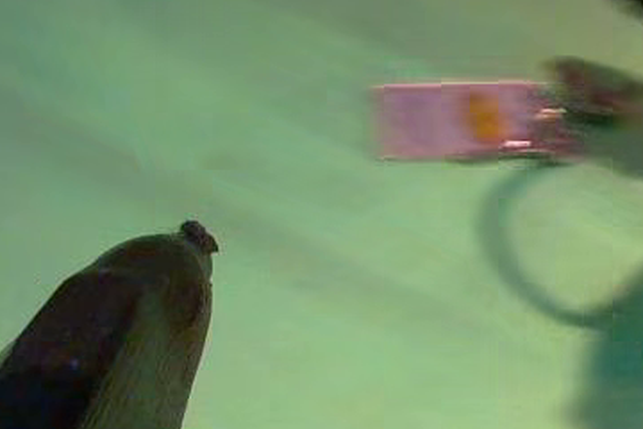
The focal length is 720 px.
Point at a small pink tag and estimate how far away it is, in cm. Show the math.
Location: (433, 118)
Endpoints: (378, 122), (535, 118)
Apparent size = √((535 − 378)² + (122 − 118)²) = 157 px
Actual size ≈ 7.7 cm
Distance from the camera = focal length × actual size / apparent size = 720 × 7.7 / 157 = 35.3 cm
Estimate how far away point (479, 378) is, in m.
0.246
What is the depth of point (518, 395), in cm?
24.3
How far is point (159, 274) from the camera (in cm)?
8.3
